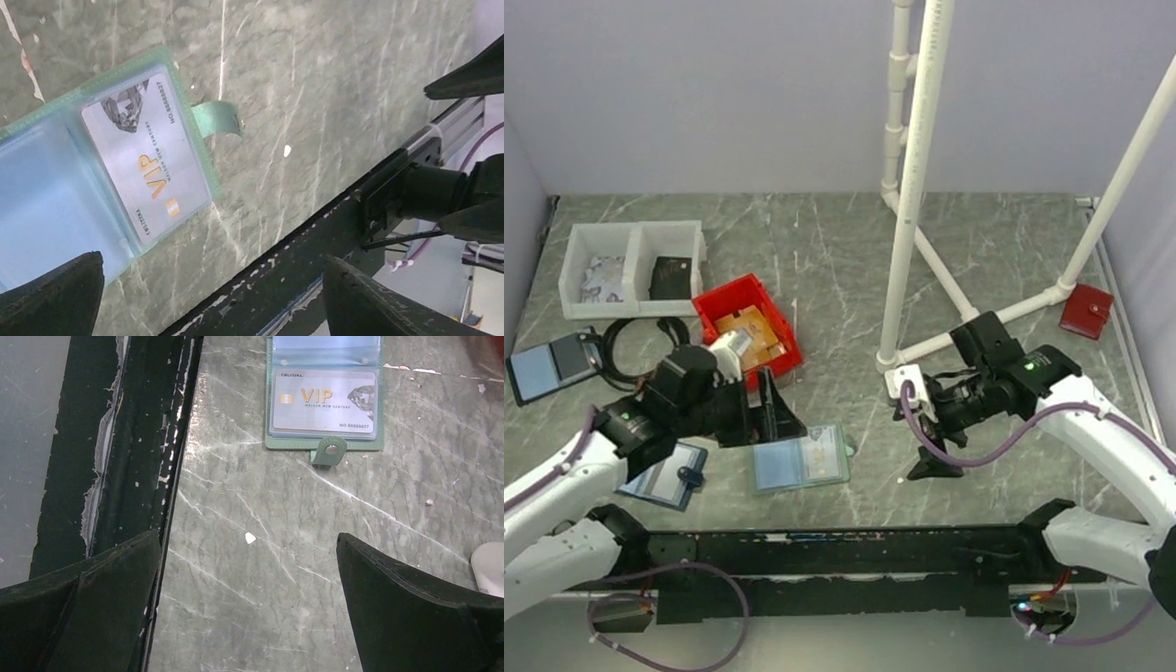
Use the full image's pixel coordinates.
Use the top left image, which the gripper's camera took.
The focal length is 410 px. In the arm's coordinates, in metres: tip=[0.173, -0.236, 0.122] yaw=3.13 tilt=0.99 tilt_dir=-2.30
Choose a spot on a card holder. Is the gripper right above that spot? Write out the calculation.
Card holder: pixel (16, 207)
Going straight down, the gripper lands at: (83, 218)
Error right in the image ~ -0.032 m
Error up in the image ~ 0.011 m
Image right, in the arm's axes = (cos(yaw), sin(yaw)) = (cos(3.13), sin(3.13)) = (-1.000, 0.012)
Image up, in the arm's axes = (-sin(yaw), cos(yaw)) = (-0.012, -1.000)
Move = error right * image right + error up * image up = -0.032 * (-1.000, 0.012) + 0.011 * (-0.012, -1.000) = (0.032, -0.011) m
Goal = tip + move = (0.173, -0.236) + (0.032, -0.011) = (0.205, -0.247) m
Distance to move = sqrt(0.032**2 + (-0.011)**2) = 0.034 m
Lined up (within 0.02 m)? 0.034 >= 0.02, so no
